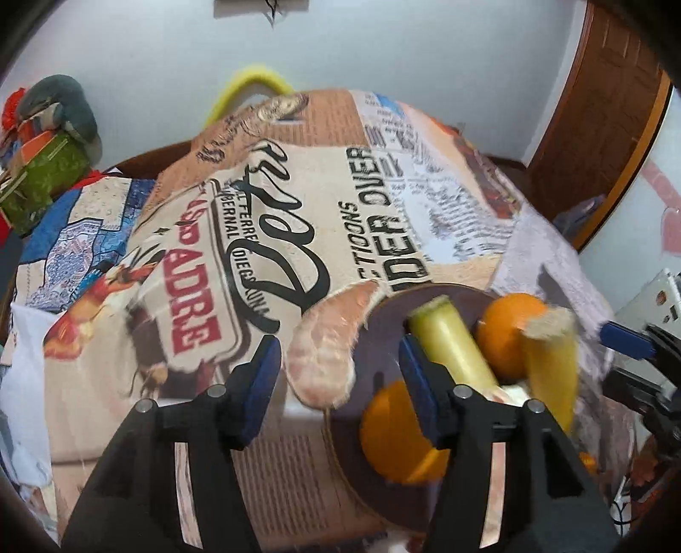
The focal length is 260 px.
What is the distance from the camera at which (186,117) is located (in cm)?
94.6

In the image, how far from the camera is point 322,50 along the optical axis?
0.886 m

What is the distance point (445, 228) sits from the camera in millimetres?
290

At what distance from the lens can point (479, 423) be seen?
0.194 ft

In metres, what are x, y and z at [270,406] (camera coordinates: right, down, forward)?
(-0.044, 0.083, 0.145)

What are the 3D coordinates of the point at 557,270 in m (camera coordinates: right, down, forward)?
(0.294, -0.005, 0.267)

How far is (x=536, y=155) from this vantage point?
1560mm

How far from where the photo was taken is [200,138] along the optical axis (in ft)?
1.602

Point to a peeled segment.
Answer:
[322,361]

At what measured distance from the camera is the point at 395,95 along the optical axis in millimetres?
1168

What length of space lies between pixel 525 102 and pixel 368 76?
49.66 inches

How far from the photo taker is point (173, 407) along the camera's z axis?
0.209 feet

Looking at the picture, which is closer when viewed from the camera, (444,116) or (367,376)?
(367,376)

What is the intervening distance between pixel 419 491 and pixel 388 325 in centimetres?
11.8

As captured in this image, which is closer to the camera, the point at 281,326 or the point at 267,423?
the point at 267,423

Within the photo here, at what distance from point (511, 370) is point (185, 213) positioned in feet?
1.181

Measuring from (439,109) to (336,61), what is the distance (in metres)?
0.708

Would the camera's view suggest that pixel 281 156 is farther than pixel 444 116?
No
